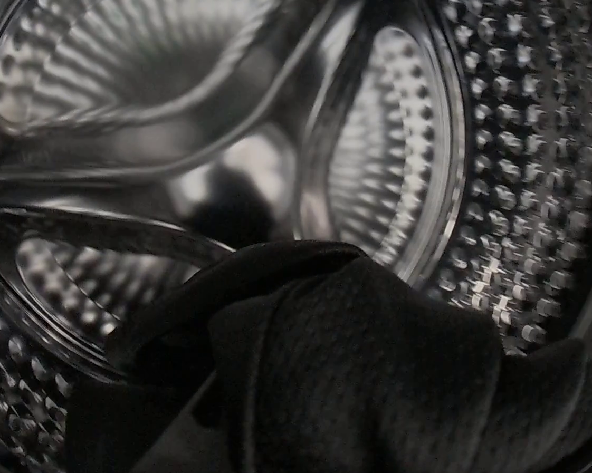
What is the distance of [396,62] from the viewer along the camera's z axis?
0.226m

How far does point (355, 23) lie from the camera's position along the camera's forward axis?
0.186 m

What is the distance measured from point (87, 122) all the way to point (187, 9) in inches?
4.38

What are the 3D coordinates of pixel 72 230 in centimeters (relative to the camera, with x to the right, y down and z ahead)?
(-17.7, 0.3, 17.9)

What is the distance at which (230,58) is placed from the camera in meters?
0.159

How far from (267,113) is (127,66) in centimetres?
10.7

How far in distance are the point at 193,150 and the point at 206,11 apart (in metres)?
0.107

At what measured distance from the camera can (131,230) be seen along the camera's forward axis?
18.6 cm

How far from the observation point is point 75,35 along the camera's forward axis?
12.7 cm

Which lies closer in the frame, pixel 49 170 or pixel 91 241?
pixel 49 170

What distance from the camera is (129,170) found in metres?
0.167

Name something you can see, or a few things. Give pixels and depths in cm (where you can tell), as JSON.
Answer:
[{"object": "drum", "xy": [145, 44], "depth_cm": 14.3}, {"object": "black garment", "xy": [369, 381]}]

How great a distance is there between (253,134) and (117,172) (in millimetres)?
101

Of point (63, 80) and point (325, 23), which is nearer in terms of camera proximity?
point (63, 80)

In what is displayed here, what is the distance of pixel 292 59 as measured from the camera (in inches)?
6.74

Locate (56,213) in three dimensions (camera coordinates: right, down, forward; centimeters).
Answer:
(-18.7, -1.0, 17.0)

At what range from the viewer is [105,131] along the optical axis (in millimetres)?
154

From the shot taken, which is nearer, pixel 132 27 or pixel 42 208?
pixel 132 27
